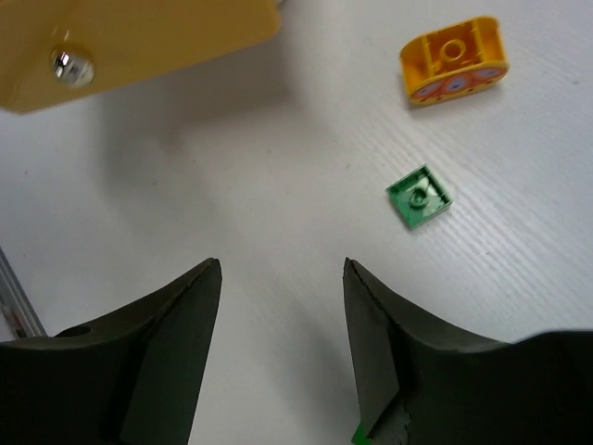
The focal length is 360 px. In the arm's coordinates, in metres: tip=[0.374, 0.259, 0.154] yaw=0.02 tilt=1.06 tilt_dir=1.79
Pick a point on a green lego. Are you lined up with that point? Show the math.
Green lego: pixel (417, 195)
Spot straight below the gripper: (348, 273)
Offset right in the picture ≈ 0.053 m
Offset up in the picture ≈ 0.054 m
Picture right, in the arm's axes = (cos(yaw), sin(yaw)) = (cos(0.02), sin(0.02)) = (1.000, 0.020)
Picture up, in the arm's axes = (-sin(yaw), cos(yaw)) = (-0.020, 1.000)
Move = offset right × picture right + offset up × picture up = 0.053 × (1.000, 0.020) + 0.054 × (-0.020, 1.000) = (0.052, 0.055) m
New position = tip + move = (0.374, 0.259) + (0.052, 0.055) = (0.426, 0.314) m
Distance to move = √(0.052² + 0.055²) = 0.076 m
Lined up (within 0.02 m)? 0.076 ≥ 0.02, so no
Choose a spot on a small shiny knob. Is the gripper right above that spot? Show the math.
Small shiny knob: pixel (72, 69)
Spot straight below the gripper: (348, 273)
Offset right in the picture ≈ -0.123 m
Offset up in the picture ≈ 0.109 m
Picture right, in the arm's axes = (cos(yaw), sin(yaw)) = (cos(0.02), sin(0.02)) = (1.000, 0.020)
Picture up, in the arm's axes = (-sin(yaw), cos(yaw)) = (-0.020, 1.000)
Move = offset right × picture right + offset up × picture up = -0.123 × (1.000, 0.020) + 0.109 × (-0.020, 1.000) = (-0.125, 0.107) m
New position = tip + move = (0.374, 0.259) + (-0.125, 0.107) = (0.249, 0.366) m
Distance to move = √((-0.125)² + 0.107²) = 0.165 m
Lined up (within 0.02 m)? 0.165 ≥ 0.02, so no
